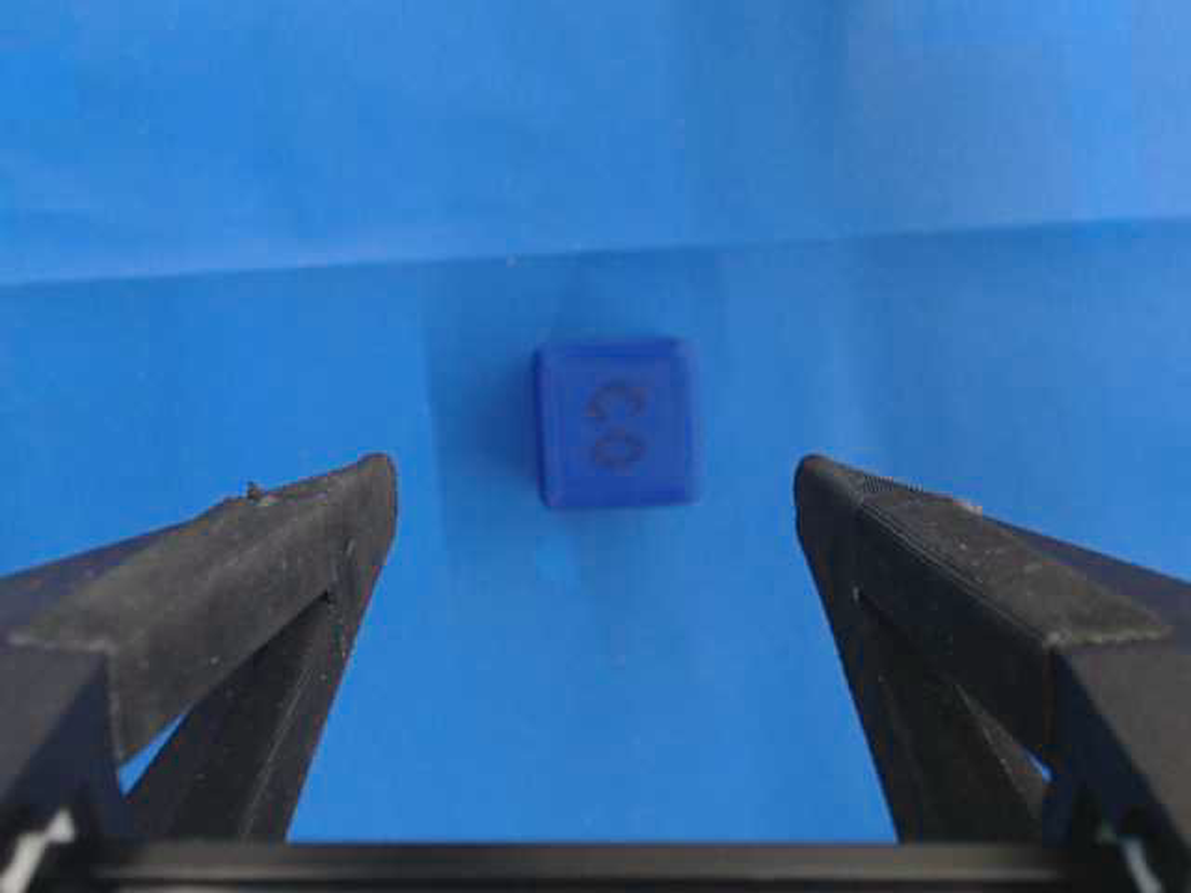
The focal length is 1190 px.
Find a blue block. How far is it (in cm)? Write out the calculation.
Position in the image: (618, 423)
Edge pixels: (612, 339), (618, 507)
Apparent size = sqrt((618 - 612)**2 + (507 - 339)**2) = 168 px
True size ~ 4.1 cm
Depth = focal length * true size / apparent size = 1190 * 4.1 / 168 = 29.0 cm
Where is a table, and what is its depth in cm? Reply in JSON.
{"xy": [281, 149], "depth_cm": 31.9}
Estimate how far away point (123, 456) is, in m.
0.324
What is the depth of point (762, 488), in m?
0.330
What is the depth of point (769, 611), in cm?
33.2
